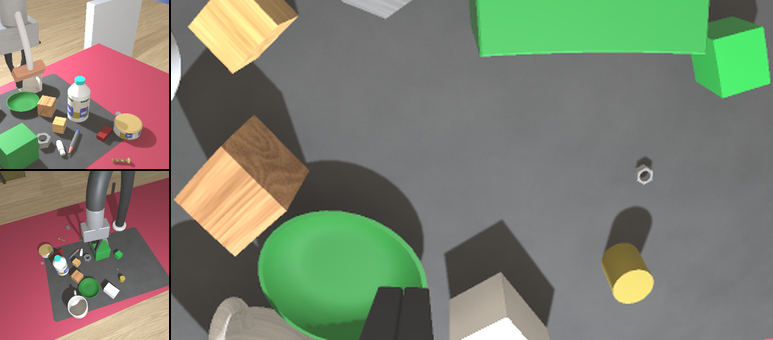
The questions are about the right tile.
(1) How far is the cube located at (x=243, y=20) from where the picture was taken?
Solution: 196 mm
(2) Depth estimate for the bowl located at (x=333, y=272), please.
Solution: 293 mm
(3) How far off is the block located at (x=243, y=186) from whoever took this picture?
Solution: 218 mm
